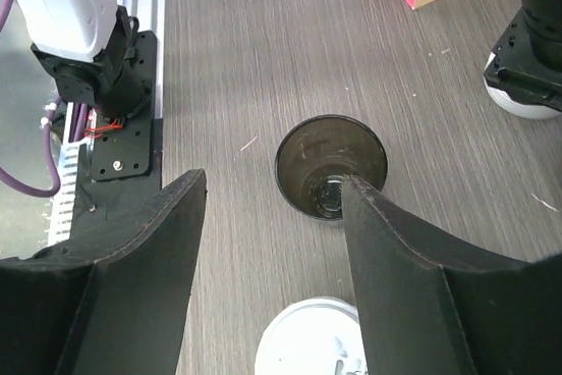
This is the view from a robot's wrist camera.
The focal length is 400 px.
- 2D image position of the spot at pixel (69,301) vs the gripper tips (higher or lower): lower
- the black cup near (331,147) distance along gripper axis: 6 in
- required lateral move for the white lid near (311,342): right
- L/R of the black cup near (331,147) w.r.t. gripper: right
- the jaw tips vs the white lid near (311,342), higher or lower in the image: higher
